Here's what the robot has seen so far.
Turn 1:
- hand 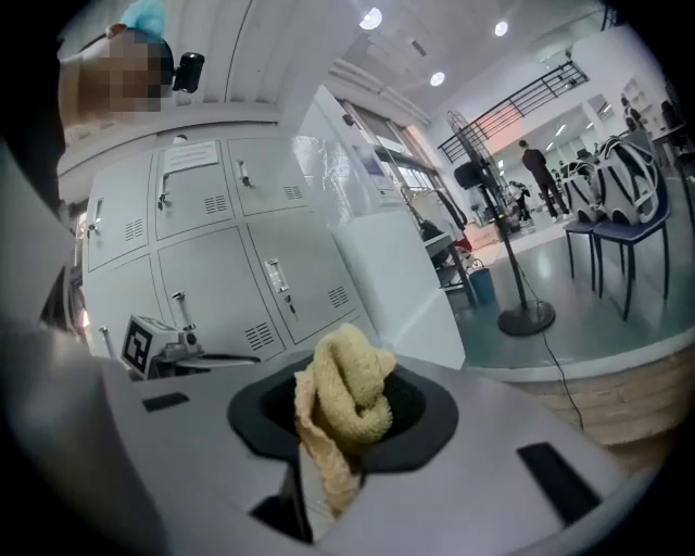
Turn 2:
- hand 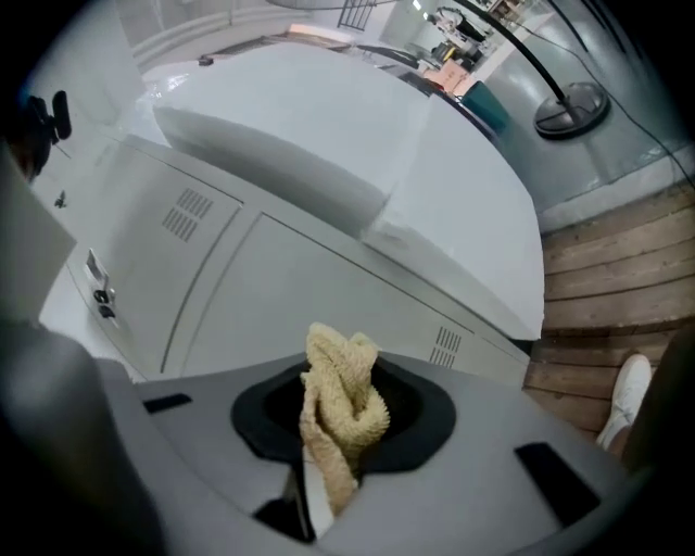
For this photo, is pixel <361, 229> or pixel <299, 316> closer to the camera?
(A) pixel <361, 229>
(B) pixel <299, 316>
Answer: (B)
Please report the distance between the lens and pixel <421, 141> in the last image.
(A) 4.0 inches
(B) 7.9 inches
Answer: (B)
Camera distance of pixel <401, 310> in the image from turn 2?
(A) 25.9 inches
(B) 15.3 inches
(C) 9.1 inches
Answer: (C)
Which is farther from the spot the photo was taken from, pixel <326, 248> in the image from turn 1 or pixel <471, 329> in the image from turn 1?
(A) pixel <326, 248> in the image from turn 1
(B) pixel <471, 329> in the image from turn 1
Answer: (B)
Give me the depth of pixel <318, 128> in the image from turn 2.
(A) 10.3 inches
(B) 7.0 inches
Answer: (B)
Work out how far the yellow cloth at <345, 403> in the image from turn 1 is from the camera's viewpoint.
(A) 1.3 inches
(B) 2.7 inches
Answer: (B)
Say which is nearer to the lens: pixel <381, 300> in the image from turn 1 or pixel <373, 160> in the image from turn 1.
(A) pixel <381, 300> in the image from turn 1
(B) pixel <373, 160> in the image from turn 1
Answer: (A)
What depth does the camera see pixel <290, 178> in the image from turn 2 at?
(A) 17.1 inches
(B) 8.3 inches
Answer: (B)
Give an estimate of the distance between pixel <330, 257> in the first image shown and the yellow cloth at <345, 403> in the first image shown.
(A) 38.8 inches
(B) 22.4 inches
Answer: (B)
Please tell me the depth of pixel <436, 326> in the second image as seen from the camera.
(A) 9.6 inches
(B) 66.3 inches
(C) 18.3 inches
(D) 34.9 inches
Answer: (A)
